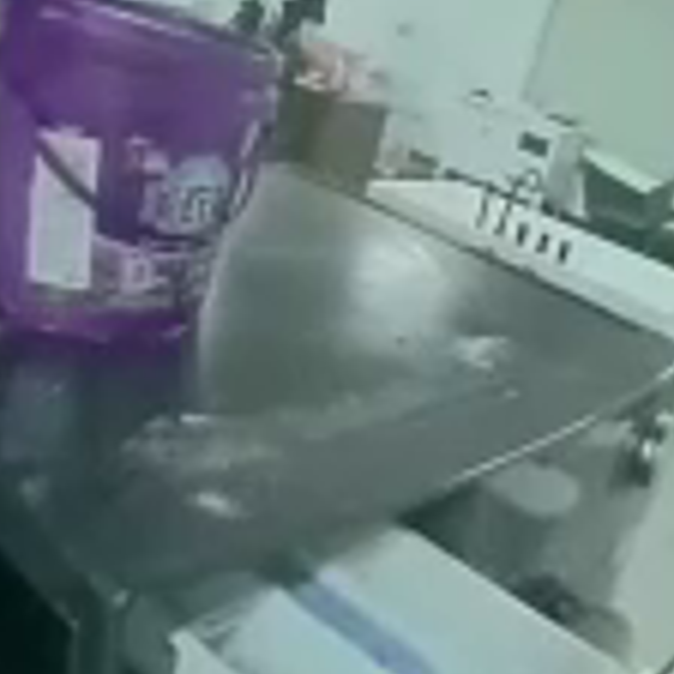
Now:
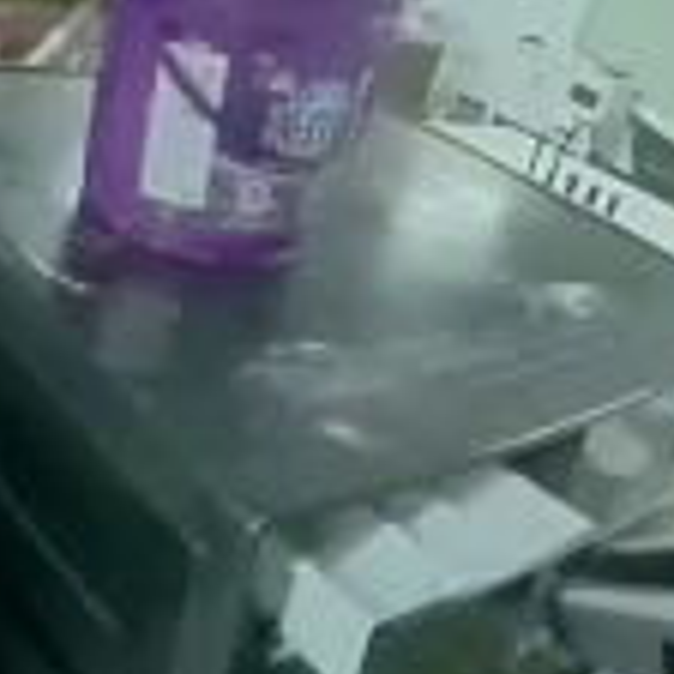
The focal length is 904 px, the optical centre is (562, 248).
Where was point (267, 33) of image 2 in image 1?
[141, 115]
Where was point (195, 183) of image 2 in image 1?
[78, 266]
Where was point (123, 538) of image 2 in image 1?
[12, 618]
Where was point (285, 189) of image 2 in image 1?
[171, 265]
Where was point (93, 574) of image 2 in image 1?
out of view
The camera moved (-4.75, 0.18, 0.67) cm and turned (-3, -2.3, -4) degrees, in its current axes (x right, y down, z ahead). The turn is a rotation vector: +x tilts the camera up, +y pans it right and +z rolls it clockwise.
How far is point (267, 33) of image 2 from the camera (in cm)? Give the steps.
In image 1: (141, 115)
Lens distortion: too large to triangulate
Estimated depth ≈ 43.9 cm
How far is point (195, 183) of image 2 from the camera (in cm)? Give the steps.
In image 1: (78, 266)
Lens distortion: too large to triangulate
Estimated depth ≈ 46.2 cm
